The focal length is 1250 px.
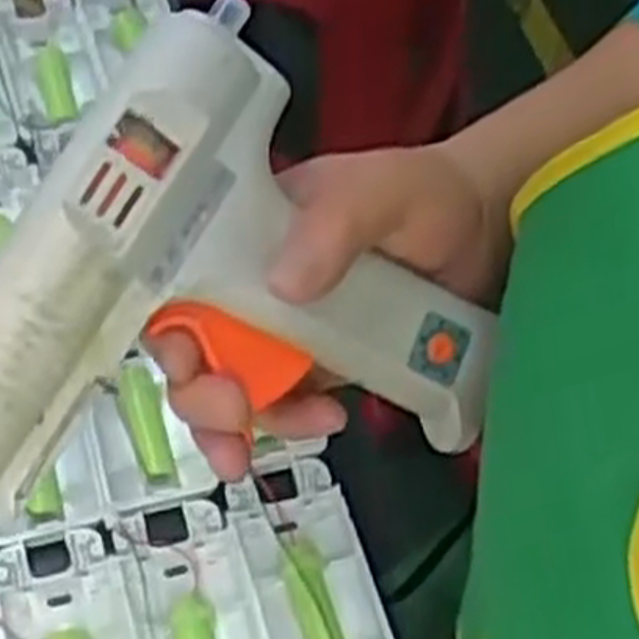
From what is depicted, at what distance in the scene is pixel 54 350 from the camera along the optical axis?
35.5 cm

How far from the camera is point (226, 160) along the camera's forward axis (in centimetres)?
38.5

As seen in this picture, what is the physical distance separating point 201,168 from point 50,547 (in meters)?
0.18

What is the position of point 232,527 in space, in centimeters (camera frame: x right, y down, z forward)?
(-3.3, 7.9, 47.6)

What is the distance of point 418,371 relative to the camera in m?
0.42

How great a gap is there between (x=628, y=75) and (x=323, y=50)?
0.87 m

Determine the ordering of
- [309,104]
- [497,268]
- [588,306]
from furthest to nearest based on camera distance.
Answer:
[309,104]
[497,268]
[588,306]

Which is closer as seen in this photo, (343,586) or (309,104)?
(343,586)

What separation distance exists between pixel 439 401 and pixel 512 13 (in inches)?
49.20

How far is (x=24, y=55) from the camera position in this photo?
0.62 meters

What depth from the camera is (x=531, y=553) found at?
338mm

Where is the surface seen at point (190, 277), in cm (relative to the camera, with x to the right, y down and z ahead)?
(-4.0, -1.3, 38.1)

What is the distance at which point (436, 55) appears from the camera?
1394 millimetres

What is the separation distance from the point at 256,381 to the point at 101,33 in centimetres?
29.2

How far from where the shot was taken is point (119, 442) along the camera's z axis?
489 millimetres

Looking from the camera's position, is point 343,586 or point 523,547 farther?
point 343,586

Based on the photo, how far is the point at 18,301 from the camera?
1.153ft

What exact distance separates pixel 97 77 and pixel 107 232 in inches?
10.94

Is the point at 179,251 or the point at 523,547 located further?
the point at 179,251

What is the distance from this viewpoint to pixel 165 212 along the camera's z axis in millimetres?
374

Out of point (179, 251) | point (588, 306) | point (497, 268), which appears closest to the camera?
point (588, 306)

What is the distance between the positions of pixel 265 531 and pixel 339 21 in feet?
2.71

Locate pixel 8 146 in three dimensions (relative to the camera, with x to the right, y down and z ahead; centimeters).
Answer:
(-14.7, -8.2, 57.8)
